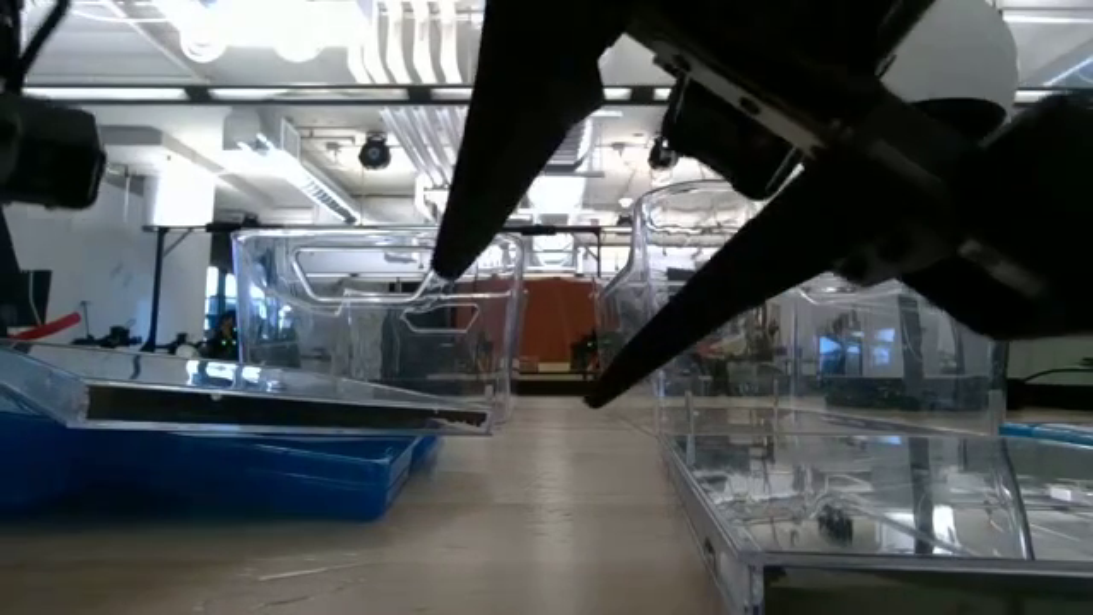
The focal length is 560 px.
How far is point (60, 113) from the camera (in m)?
0.287
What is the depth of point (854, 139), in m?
0.096
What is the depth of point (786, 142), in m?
0.175
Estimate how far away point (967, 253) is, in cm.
13.8
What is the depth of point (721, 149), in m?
0.197
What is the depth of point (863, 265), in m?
0.133
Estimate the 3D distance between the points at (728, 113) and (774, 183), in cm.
3.0
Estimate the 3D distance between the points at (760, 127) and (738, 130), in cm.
0.9
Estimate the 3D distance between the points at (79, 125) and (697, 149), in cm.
31.2
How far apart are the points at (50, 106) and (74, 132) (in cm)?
1.9
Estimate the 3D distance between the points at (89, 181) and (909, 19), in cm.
37.6
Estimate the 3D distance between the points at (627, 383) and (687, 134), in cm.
11.9
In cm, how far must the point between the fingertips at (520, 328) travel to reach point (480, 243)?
2.6
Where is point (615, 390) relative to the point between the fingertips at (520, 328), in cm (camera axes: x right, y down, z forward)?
2.2, 1.3, -1.4
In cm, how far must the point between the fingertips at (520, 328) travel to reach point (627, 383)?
3.1
